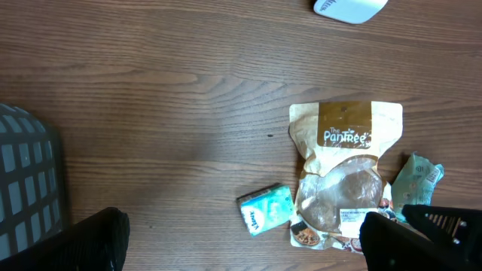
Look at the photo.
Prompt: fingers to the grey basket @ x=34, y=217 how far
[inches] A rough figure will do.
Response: around 10 in

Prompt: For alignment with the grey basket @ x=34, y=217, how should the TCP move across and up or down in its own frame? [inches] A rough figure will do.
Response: left: 8 in / down: 4 in

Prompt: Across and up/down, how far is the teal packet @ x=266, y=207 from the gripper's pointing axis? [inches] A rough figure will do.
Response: right: 1 in / down: 7 in

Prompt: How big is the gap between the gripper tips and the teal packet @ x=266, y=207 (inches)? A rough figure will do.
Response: around 10 in

